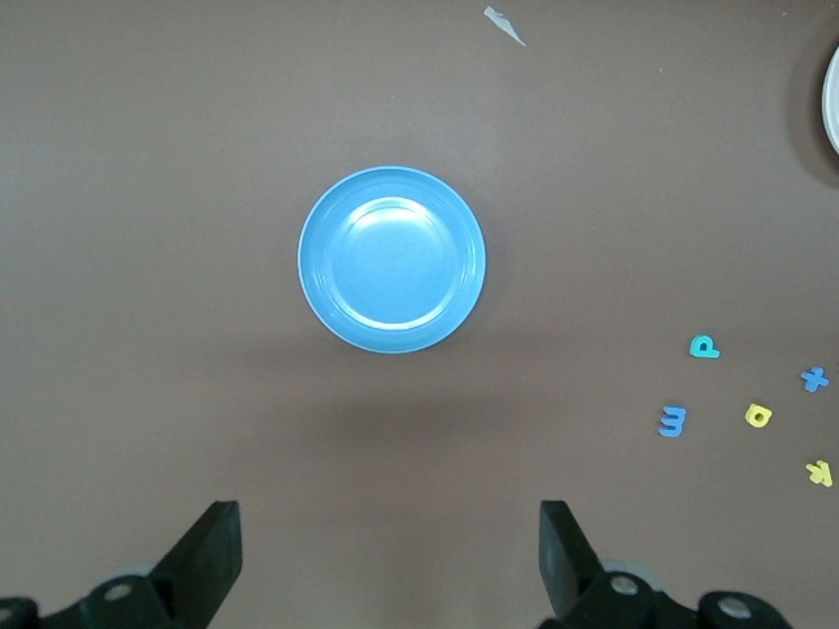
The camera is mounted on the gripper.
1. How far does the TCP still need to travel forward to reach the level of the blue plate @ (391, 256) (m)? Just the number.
0.400
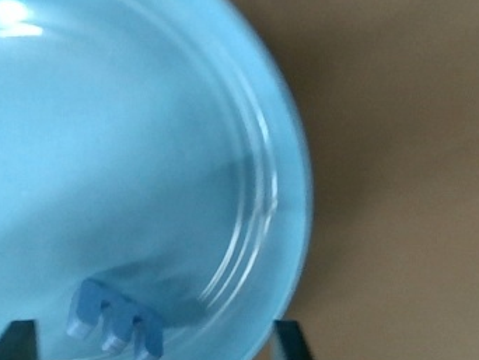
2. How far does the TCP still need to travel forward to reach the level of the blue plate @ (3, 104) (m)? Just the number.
0.022
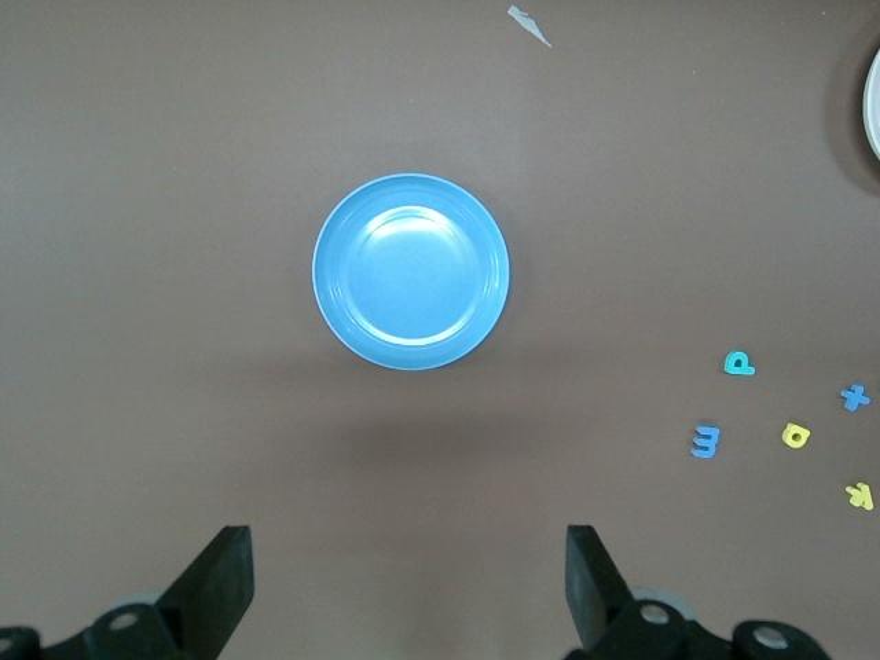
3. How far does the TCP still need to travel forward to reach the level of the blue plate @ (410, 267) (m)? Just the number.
0.399
